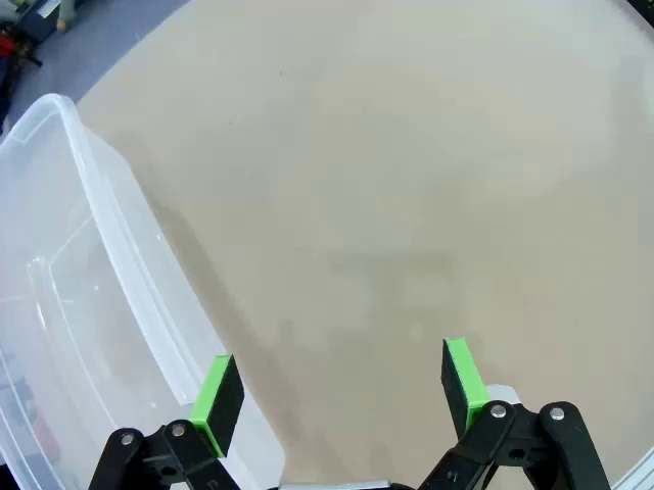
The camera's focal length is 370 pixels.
(1) How far is the surface at <491, 111> from where the picture was taken? Roughly is fine.
Solution: The surface at <491, 111> sits about 246 mm away.
(2) Give me the range from the camera to the surface at <331, 178>. Roughly is fine.
Solution: Roughly 260 mm from the viewpoint.
(3) Which is farther out, the surface at <32, 273> or the surface at <378, 456>?
Solution: I'd go with the surface at <32, 273>.
